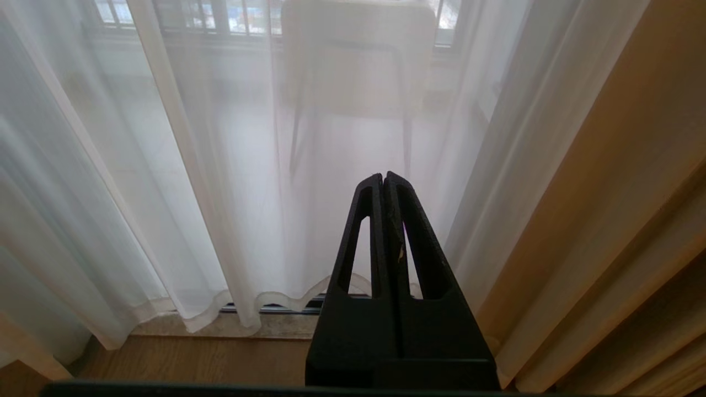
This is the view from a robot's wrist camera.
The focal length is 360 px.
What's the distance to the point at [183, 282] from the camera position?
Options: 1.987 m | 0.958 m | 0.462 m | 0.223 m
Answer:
0.958 m
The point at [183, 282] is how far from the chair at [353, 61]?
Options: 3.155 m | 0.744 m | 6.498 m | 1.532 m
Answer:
0.744 m
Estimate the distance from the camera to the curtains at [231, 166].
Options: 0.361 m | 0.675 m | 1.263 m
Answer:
0.675 m
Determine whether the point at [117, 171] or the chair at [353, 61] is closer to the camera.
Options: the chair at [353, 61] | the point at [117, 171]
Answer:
the chair at [353, 61]
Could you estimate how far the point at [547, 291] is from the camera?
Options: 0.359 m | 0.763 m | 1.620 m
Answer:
0.763 m
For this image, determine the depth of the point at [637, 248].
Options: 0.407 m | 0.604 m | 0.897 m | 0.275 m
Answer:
0.604 m
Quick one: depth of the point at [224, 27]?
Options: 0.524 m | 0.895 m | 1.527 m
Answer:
0.524 m
